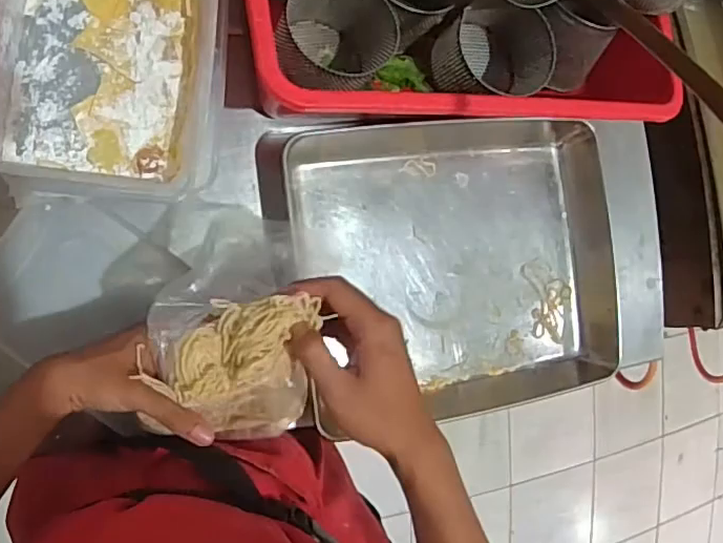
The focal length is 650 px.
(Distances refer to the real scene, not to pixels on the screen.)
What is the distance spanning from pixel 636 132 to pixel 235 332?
58.2cm

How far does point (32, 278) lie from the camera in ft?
1.747

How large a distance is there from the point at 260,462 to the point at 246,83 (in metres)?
0.328

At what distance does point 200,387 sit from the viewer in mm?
421

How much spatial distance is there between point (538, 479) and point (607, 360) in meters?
1.119

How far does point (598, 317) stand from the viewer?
67.6 cm

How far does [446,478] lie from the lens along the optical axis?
0.432 metres

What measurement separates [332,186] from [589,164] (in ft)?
0.938

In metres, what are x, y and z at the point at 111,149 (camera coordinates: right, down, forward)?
(-0.195, -0.099, 0.480)

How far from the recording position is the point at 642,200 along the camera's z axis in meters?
0.762

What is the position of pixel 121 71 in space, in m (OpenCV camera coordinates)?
(-0.186, -0.165, 0.479)

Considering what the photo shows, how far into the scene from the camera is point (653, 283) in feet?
2.511

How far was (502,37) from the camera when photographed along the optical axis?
0.665 metres

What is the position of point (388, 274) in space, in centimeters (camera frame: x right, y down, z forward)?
(2.7, 0.3, 64.3)

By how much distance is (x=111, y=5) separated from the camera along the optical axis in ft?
1.564

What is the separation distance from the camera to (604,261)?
0.675 metres
